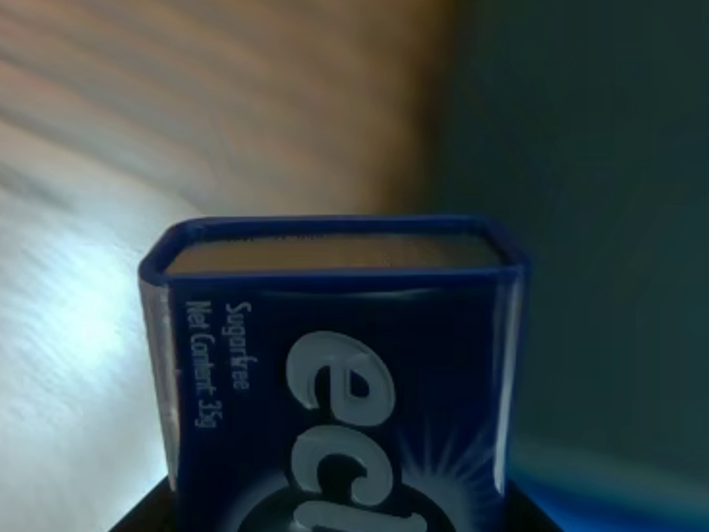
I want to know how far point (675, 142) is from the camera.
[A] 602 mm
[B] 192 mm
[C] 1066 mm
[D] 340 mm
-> [B] 192 mm
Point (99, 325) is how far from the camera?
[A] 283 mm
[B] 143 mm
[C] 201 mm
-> [C] 201 mm
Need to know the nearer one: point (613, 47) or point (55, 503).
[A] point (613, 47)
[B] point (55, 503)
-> [A] point (613, 47)
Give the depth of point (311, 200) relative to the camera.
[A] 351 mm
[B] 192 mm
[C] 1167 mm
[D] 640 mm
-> [B] 192 mm
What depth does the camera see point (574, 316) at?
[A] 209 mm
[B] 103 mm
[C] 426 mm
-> [A] 209 mm
